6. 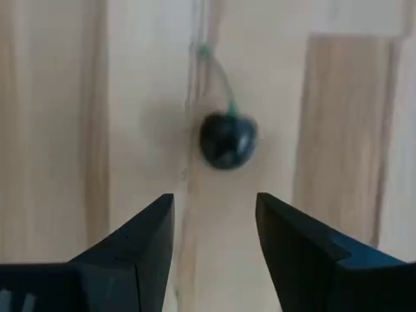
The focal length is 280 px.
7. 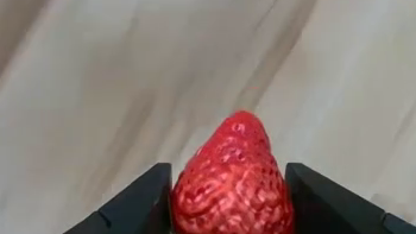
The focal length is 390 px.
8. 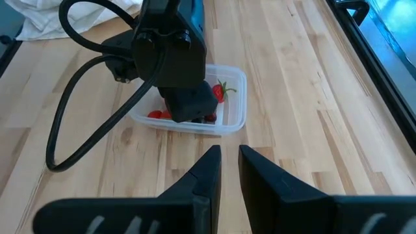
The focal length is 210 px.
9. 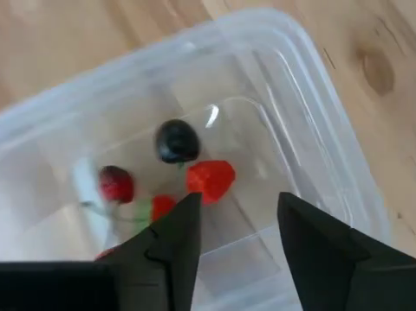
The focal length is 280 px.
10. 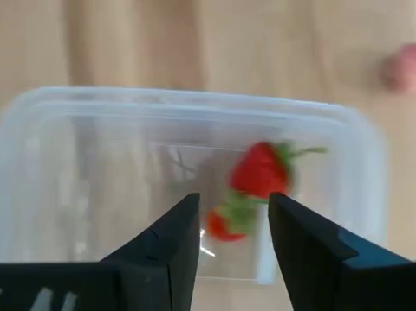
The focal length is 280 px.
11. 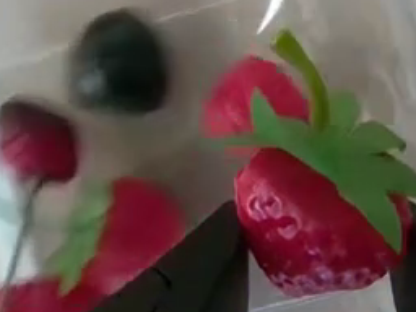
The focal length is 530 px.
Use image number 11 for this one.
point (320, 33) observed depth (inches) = 5
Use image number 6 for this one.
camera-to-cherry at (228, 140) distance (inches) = 4
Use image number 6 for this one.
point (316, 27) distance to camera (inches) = 5
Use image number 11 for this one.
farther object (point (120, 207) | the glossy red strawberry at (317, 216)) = point (120, 207)
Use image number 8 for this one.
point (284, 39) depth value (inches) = 19
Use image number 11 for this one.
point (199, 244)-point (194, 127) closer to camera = point (199, 244)
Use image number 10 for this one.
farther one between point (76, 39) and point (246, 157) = point (76, 39)
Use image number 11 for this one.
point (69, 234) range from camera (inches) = 6
